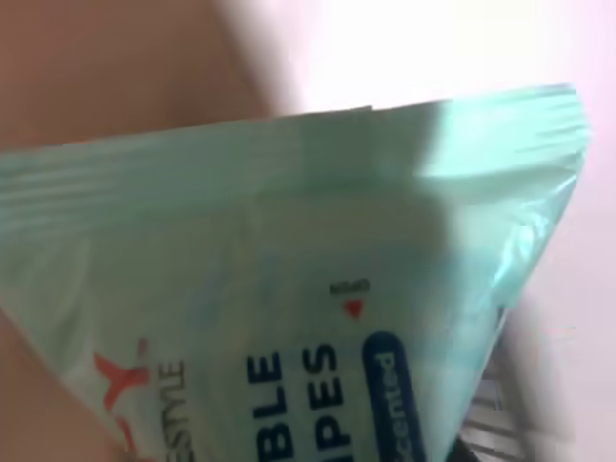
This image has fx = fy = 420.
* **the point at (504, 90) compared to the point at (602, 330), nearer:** the point at (504, 90)
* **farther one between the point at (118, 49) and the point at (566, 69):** the point at (118, 49)
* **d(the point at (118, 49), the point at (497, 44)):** 36 cm
